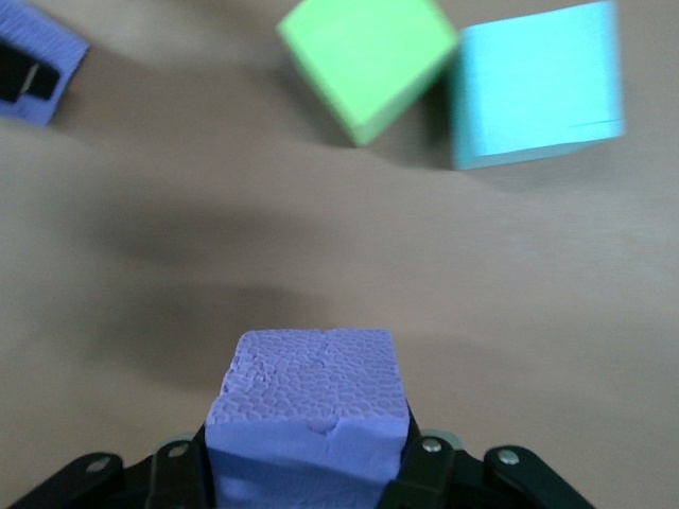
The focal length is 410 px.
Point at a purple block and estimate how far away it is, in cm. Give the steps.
Pixel: (308, 421)
Edges: (207, 418), (408, 418)
Span in the image = 408 − 207 = 201 px
Physical span ≈ 5.4 cm
Distance = focal length × physical span ÷ span in the image = 410 × 5.4 ÷ 201 = 11.0 cm
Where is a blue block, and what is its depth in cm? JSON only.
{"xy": [536, 89], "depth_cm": 17.6}
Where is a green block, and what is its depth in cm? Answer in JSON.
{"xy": [368, 55], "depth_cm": 17.8}
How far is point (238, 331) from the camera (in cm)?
26.3
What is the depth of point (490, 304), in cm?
24.7
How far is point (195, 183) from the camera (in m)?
0.255
